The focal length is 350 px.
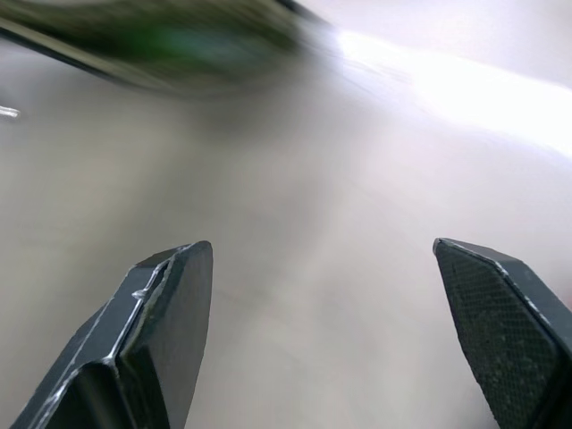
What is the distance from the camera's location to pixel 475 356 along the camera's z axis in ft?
0.257

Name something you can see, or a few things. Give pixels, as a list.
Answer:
- highlighter (179, 41)

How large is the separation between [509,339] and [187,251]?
2.74 inches

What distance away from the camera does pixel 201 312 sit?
0.277 ft

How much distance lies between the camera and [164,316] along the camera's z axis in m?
0.063

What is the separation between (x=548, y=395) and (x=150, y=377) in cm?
6.7

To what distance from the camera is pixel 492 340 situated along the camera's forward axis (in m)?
0.072

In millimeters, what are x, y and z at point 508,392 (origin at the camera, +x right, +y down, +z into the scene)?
(43, 34, 67)

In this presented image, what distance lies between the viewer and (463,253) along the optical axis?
0.084 m

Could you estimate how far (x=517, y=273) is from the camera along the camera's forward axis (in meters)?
0.069

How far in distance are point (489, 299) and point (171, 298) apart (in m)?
0.065

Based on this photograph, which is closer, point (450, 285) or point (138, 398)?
point (138, 398)

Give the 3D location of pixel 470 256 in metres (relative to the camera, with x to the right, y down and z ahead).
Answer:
(0.043, 0.010, 0.080)

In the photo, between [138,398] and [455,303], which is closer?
[138,398]

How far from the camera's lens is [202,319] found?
8.5 centimetres

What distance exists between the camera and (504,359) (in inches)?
2.68
